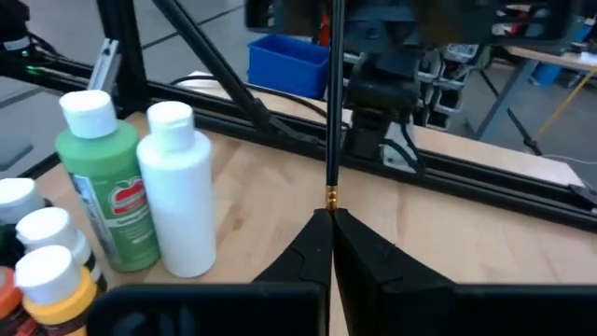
### Judging from the image, how far is the green bottle at 96,144 from the white bottle at 174,148 in centimetres? Round it.
5

### I'd like to know the width of the white bottle at 174,148. Use centimetres. Round it.
5

